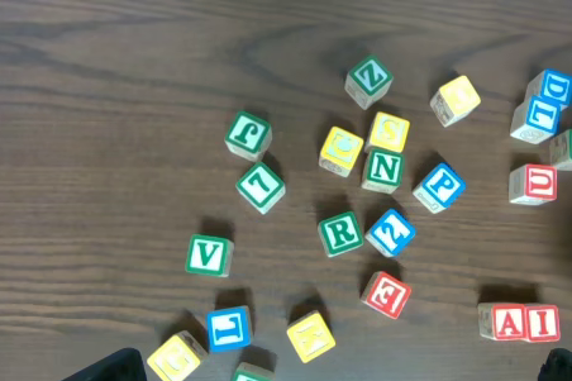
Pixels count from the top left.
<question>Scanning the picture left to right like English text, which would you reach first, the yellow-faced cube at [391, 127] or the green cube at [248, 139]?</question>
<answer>The green cube</answer>
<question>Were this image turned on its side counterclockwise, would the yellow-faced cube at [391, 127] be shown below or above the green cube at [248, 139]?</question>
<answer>Above</answer>
